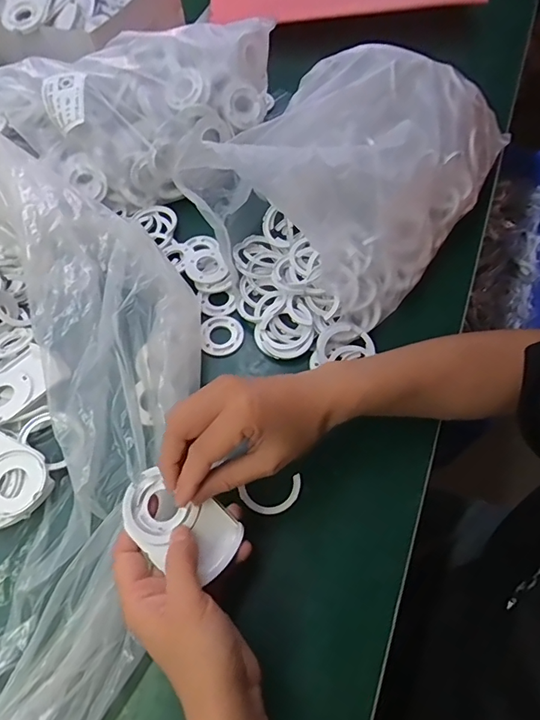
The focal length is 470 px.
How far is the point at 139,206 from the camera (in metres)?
0.536

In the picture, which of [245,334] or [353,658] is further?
[245,334]

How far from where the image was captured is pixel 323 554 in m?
0.360

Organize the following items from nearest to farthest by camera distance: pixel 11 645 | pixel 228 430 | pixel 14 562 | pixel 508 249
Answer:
1. pixel 228 430
2. pixel 11 645
3. pixel 14 562
4. pixel 508 249

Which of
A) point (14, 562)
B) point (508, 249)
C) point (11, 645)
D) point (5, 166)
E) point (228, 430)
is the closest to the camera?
point (228, 430)

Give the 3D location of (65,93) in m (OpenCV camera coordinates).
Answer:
(-0.215, -0.280, 0.497)

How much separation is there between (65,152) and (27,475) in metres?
0.353

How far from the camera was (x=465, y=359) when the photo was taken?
370mm

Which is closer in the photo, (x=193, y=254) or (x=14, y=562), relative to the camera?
(x=14, y=562)

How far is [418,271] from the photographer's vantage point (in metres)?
0.464

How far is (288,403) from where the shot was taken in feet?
1.034

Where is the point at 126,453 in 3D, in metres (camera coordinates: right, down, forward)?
(-0.114, 0.075, 0.377)

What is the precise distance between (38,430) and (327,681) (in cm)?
31.2

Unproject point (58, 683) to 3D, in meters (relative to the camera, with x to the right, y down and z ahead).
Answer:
(-0.137, 0.209, 0.306)

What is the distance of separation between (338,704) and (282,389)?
0.689ft

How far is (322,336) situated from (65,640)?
309 millimetres

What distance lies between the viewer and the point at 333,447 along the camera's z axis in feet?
1.298

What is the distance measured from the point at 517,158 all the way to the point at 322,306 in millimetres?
650

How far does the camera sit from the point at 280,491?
1.275 feet

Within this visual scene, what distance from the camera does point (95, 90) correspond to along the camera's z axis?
49.7cm

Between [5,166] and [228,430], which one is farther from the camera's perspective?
[5,166]

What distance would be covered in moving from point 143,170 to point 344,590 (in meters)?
0.448

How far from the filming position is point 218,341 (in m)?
0.464
